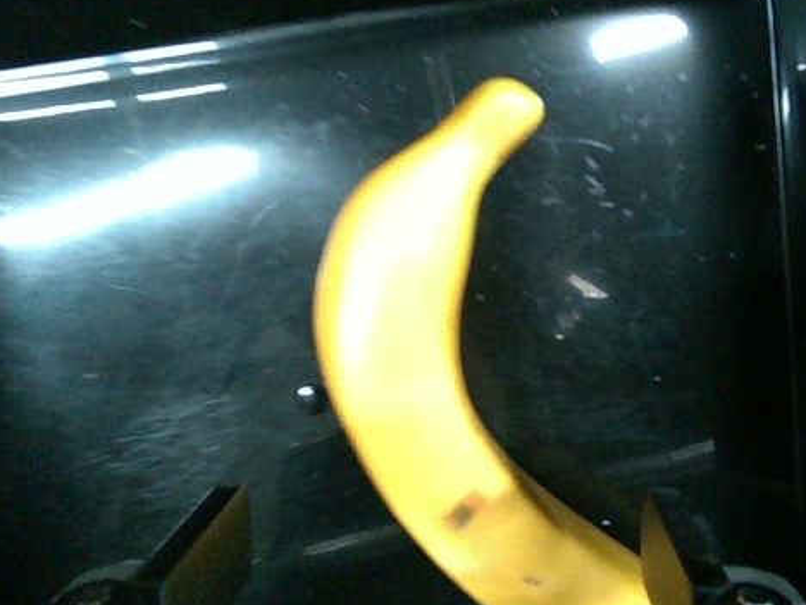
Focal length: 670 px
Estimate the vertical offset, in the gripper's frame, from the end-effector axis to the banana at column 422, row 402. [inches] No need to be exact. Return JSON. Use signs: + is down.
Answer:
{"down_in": -1}
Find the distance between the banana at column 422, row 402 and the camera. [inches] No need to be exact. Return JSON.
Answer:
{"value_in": 7}
